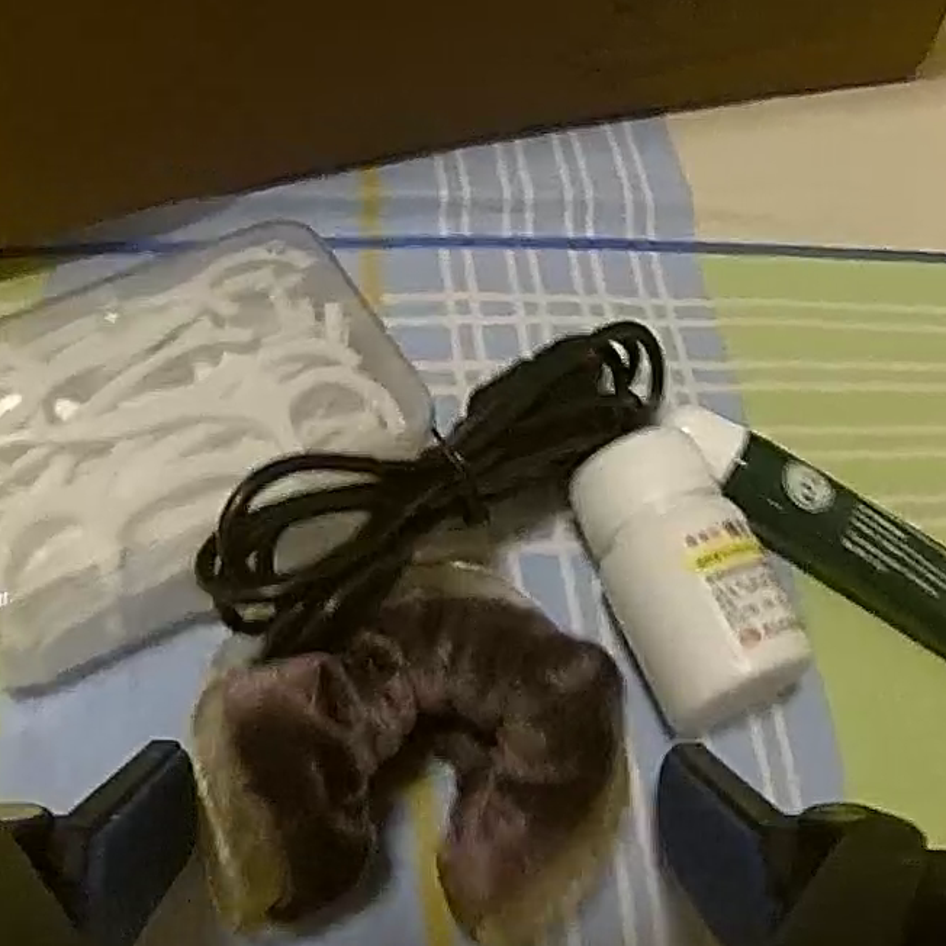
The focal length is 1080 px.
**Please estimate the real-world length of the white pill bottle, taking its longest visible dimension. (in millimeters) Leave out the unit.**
49

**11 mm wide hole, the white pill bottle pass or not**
No

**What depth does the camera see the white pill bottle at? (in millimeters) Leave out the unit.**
165

